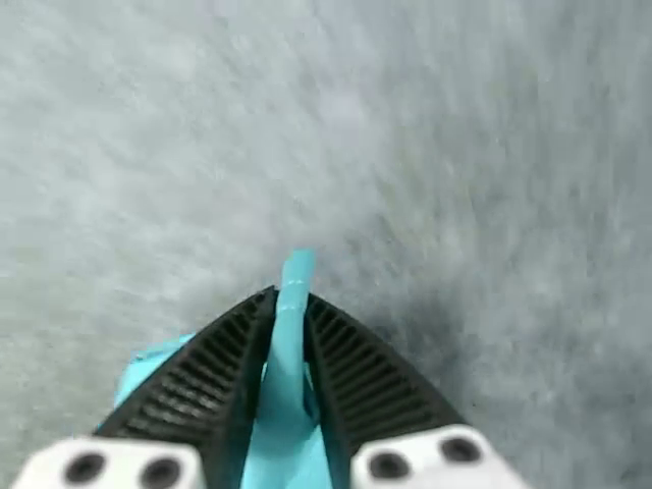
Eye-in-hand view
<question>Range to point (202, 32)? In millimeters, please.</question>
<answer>191</answer>
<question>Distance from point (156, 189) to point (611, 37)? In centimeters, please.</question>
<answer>17.6</answer>
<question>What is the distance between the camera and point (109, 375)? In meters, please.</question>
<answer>0.206</answer>
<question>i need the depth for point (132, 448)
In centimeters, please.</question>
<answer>7.5</answer>
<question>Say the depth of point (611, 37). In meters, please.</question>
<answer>0.147</answer>
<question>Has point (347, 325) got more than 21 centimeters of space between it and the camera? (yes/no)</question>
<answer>no</answer>
